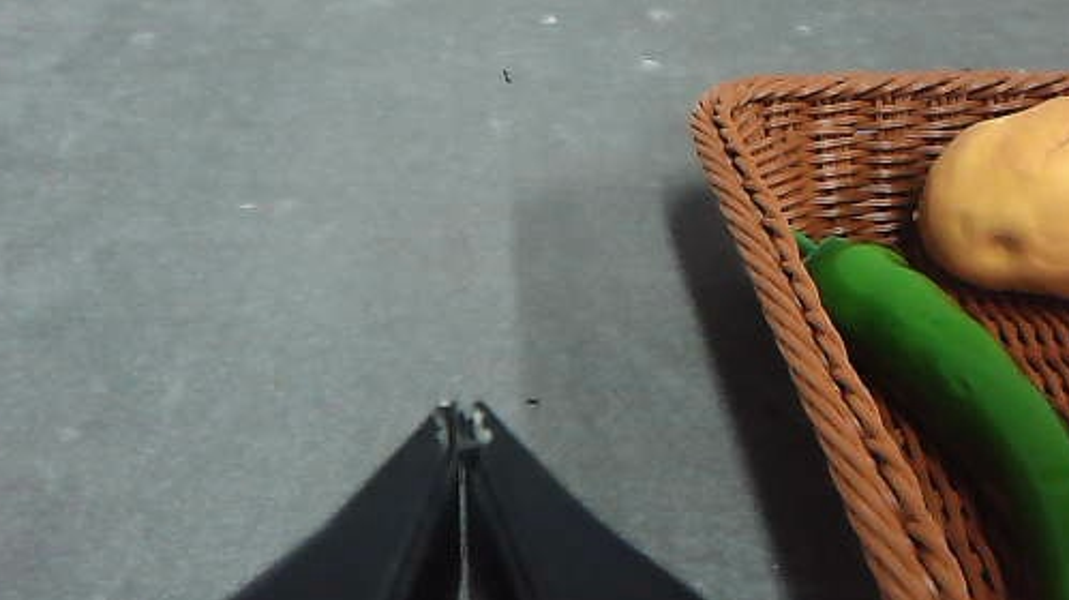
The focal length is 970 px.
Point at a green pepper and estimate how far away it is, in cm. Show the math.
Position in the image: (973, 399)
Edge pixels: (951, 468), (1051, 406)
Span in pixels = sqrt((1051 - 951)**2 + (468 - 406)**2) = 118 px
True span ~ 3.0 cm
Depth = focal length * true span / span in pixels = 970 * 3.0 / 118 = 24.7 cm
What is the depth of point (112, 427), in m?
0.302
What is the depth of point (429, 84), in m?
0.510
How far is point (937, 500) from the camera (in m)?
0.252
